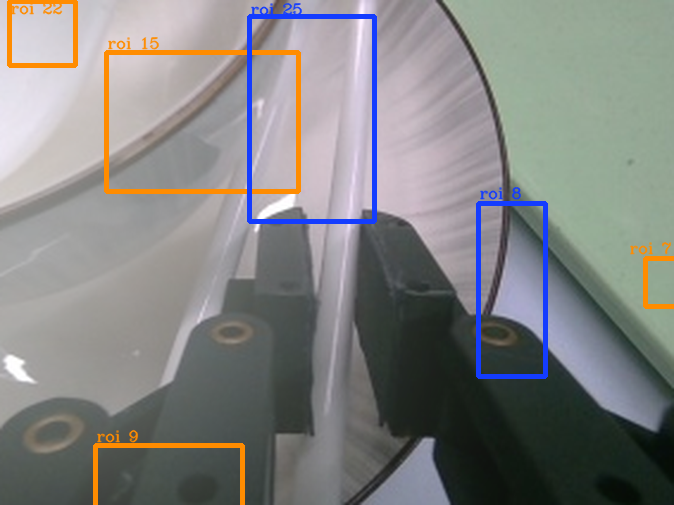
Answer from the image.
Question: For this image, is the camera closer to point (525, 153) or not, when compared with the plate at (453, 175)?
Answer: No.

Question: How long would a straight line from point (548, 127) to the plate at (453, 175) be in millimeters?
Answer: 56

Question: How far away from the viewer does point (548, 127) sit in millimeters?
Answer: 164

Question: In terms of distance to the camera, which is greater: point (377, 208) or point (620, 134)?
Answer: point (620, 134)

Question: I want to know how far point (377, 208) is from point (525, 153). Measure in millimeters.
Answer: 54

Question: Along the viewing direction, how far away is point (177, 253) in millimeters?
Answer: 130

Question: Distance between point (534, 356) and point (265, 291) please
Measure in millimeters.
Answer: 37

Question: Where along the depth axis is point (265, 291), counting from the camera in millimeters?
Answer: 75

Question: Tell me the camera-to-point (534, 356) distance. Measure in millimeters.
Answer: 68

